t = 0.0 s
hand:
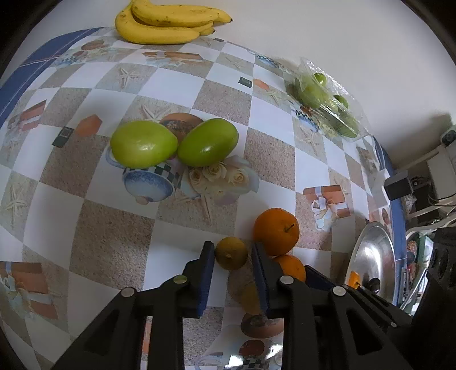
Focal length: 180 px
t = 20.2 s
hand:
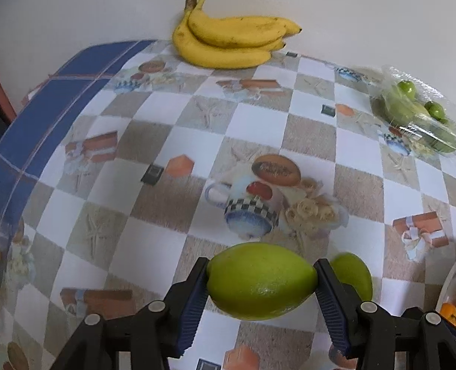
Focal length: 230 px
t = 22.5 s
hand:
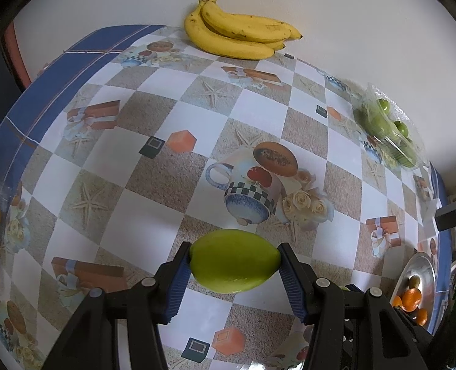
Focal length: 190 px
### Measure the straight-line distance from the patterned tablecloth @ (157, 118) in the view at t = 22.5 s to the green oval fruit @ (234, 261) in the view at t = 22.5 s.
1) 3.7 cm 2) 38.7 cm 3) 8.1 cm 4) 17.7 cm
4)

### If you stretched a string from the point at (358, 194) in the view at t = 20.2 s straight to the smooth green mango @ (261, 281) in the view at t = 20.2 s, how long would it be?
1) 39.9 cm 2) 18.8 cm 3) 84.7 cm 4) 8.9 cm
2)

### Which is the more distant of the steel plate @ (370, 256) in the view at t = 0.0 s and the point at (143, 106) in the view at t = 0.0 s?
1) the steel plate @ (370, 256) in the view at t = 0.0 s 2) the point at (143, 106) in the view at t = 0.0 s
1)

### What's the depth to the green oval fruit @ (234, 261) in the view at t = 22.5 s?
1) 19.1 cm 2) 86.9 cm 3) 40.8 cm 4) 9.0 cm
4)

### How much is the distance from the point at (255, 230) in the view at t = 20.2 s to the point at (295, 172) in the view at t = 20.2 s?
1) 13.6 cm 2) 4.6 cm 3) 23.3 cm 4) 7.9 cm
4)

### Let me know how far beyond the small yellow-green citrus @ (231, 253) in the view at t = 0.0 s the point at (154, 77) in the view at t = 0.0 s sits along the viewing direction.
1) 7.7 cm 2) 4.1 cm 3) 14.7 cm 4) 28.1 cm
2)

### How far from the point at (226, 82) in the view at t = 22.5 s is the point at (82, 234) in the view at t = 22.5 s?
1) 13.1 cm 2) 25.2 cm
2)

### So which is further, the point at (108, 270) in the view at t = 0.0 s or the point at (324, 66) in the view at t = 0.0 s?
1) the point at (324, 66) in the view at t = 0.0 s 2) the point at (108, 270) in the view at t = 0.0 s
1)

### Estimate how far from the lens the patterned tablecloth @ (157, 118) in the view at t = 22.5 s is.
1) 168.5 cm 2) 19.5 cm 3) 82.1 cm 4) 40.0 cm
2)

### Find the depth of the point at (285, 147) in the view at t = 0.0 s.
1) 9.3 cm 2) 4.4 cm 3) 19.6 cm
3)

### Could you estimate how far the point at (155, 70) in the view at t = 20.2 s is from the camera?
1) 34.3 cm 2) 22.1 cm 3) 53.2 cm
1)

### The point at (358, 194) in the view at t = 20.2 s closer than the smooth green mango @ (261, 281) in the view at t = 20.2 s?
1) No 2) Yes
1)

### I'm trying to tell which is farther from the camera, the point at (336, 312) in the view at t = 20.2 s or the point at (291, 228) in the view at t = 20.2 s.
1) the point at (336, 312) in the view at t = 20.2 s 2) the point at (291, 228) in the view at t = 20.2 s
2)

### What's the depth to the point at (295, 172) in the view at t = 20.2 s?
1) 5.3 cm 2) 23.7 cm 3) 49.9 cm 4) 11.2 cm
2)

